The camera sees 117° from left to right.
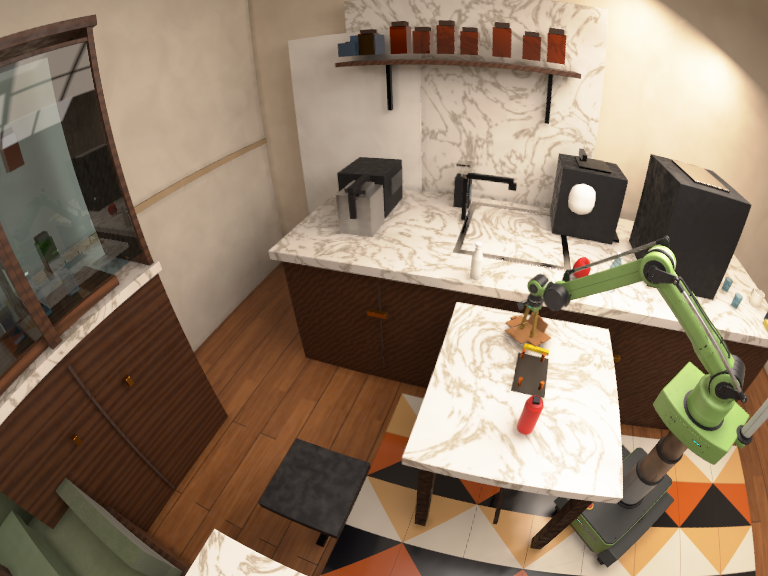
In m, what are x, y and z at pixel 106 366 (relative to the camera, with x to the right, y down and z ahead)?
(-1.278, 0.362, 1.378)

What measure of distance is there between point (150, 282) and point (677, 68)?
350.5 centimetres

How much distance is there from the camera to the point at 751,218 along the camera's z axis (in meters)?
1.99

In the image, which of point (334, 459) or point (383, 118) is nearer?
point (334, 459)

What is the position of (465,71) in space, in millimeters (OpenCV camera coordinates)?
(549, -1459, 2205)

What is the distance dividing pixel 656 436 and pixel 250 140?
399.2 cm

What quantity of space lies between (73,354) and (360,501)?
1622mm

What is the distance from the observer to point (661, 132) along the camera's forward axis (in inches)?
79.96

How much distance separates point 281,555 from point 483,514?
3.619 feet

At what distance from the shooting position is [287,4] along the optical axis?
2.39 m

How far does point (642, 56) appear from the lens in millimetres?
1792

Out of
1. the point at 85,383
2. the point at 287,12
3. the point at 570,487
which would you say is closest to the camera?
the point at 570,487

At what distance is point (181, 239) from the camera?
2.54m

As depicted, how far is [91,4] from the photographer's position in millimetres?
1256

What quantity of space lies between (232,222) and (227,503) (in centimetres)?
225.4

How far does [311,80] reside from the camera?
2.58 metres

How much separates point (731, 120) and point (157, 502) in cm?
461.6

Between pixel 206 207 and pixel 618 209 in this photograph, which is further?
pixel 206 207

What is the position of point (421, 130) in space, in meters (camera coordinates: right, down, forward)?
(0.273, -1.147, 2.566)

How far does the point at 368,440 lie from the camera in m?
2.19

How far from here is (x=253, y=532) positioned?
168.0 centimetres

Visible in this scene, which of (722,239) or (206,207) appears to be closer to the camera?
(722,239)

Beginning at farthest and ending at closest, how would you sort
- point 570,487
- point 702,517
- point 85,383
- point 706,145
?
point 706,145 > point 702,517 > point 85,383 > point 570,487
